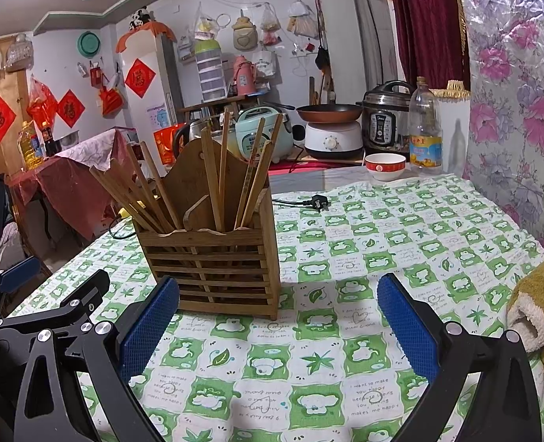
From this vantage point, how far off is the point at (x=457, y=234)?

That's 0.3 m.

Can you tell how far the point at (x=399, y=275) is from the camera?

About 0.3 m.

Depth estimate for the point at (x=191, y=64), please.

Somewhere near 2.1 m.

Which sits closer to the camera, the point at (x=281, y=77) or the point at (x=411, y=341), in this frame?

Should be the point at (x=411, y=341).

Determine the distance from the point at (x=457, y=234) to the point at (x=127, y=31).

Approximately 3.5 m.

